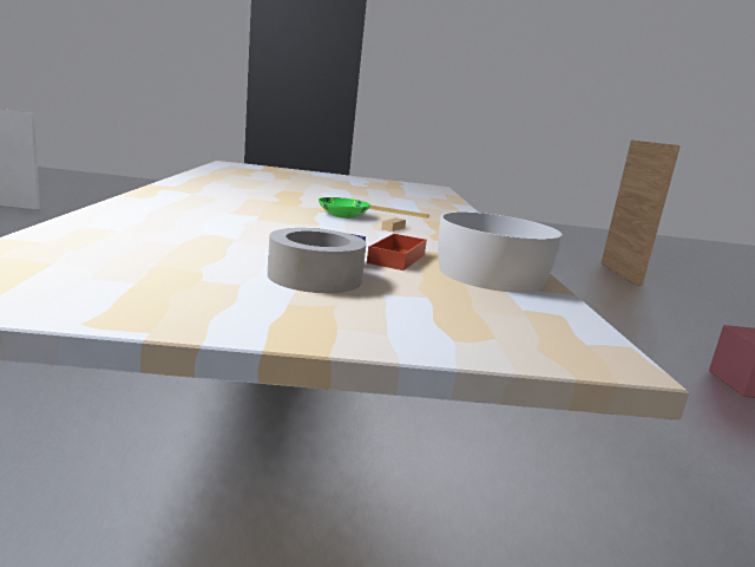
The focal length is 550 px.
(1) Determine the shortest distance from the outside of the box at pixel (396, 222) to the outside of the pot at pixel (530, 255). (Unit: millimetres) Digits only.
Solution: 178
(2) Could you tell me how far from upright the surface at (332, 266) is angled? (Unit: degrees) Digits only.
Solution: 0
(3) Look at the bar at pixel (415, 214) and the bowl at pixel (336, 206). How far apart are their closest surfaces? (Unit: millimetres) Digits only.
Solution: 76
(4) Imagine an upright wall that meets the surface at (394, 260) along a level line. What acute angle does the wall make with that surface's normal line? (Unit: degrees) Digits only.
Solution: 90
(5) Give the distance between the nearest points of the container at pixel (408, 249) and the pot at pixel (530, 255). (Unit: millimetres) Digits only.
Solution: 29
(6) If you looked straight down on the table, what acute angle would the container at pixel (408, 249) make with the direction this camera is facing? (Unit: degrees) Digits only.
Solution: 18
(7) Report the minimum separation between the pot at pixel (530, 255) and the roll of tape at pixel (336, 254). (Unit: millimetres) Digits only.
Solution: 118
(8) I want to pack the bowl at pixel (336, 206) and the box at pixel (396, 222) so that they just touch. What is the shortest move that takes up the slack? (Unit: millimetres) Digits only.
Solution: 57
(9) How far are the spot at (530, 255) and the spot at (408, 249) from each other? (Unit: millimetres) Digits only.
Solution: 214
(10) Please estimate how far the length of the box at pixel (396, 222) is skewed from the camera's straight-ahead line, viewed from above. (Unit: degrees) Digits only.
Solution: 26
